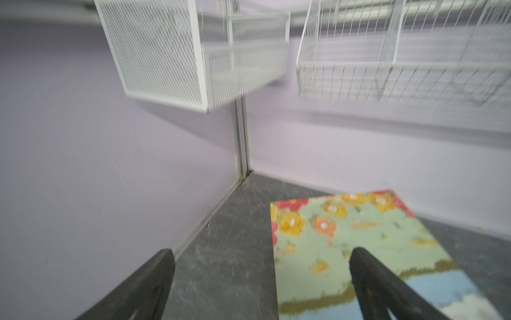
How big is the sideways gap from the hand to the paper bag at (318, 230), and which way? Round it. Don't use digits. nine centimetres to the right
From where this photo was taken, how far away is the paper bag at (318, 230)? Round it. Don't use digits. twenty-six centimetres
